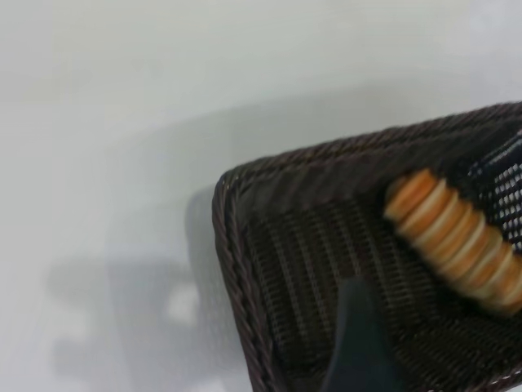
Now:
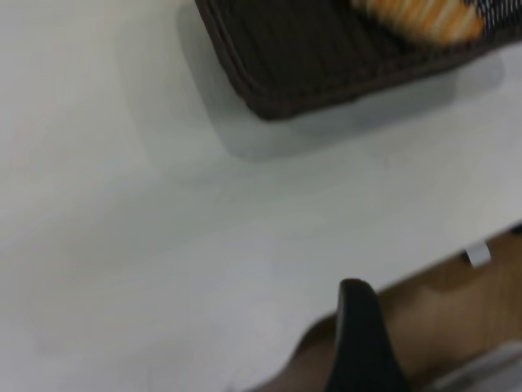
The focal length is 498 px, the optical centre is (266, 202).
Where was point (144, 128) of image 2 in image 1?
[137, 381]
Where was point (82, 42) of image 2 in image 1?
[67, 253]
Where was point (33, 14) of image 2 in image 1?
[4, 205]
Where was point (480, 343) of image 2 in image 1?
out of view
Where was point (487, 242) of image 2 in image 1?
out of view
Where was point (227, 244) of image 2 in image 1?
out of view
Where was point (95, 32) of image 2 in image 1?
[83, 237]
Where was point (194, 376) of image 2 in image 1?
out of view
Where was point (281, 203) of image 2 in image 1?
out of view
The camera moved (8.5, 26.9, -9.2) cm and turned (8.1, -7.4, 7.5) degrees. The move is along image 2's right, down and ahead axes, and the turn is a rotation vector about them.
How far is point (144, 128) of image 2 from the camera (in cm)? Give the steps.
Same point in image 1: (137, 381)
Lens distortion: small
With the camera's turn undone = (137, 381) rotated by (-8.1, 7.4, -7.5) degrees = (228, 472)
Parallax in y = 472 − 128 = 344 px
Pixels from centre = 472 − 202 = 270 px
Depth = (focal length × move down − pixels from centre × move ahead) ÷ parallax = (498 × 26.9 − 270 × (-9.2)) ÷ 344 = (13396.2 − (-2484)) ÷ 344 = 15880.2 ÷ 344 = 46.2 cm
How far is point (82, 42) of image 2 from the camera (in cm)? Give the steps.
Same point in image 1: (67, 253)
Lens distortion: small
With the camera's turn undone = (67, 253) rotated by (-8.1, 7.4, -7.5) degrees = (147, 343)
Parallax in y = 343 − 42 = 301 px
Pixels from centre = 343 − 202 = 141 px
Depth = (focal length × move down − pixels from centre × move ahead) ÷ parallax = (498 × 26.9 − 141 × (-9.2)) ÷ 301 = (13396.2 − (-1297.2)) ÷ 301 = 14693.4 ÷ 301 = 48.8 cm
